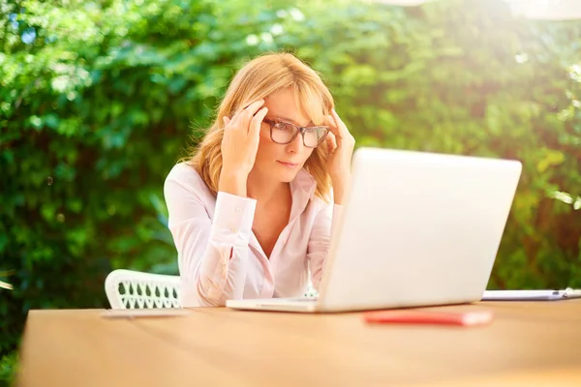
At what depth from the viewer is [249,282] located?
228cm

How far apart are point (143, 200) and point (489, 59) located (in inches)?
79.0

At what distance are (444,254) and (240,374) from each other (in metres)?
0.83

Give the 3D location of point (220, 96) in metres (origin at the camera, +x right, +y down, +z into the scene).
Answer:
(-0.36, -0.50, 4.05)

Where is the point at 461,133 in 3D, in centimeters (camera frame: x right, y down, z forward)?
(91, -32, 418)

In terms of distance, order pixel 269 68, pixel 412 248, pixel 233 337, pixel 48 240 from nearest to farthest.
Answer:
pixel 233 337
pixel 412 248
pixel 269 68
pixel 48 240

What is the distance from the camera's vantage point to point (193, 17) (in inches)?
166

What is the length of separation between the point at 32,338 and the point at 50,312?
1.36ft

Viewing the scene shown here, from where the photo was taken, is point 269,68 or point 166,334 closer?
point 166,334

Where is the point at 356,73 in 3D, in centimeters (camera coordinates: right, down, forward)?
(35, -64, 417)

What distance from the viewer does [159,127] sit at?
13.7 feet

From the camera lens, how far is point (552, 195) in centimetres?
409

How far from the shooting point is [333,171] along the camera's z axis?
2430 mm

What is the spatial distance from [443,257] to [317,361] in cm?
71

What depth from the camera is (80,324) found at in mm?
1335

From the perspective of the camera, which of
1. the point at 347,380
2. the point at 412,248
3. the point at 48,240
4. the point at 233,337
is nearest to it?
the point at 347,380

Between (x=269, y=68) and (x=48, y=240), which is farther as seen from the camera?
(x=48, y=240)

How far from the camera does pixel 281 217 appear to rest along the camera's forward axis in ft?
8.05

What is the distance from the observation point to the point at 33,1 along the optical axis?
13.6 ft

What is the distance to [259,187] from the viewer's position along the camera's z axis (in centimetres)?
243

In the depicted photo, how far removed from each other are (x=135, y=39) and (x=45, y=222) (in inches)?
42.4

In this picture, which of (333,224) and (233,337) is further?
(333,224)

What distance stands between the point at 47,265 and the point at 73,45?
1.16 meters
